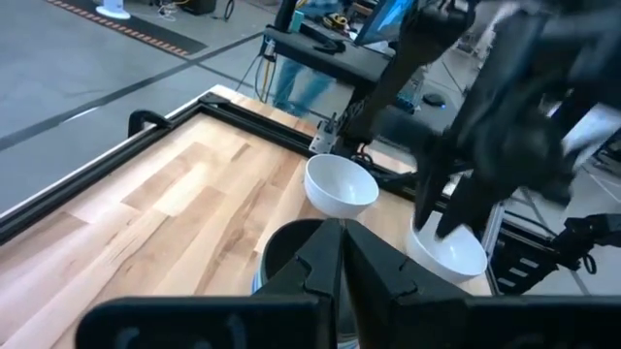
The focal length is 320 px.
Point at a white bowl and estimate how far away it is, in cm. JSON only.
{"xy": [342, 188], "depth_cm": 66.7}
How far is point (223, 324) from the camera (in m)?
0.035
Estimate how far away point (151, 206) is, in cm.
49.6
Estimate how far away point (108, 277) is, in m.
0.390
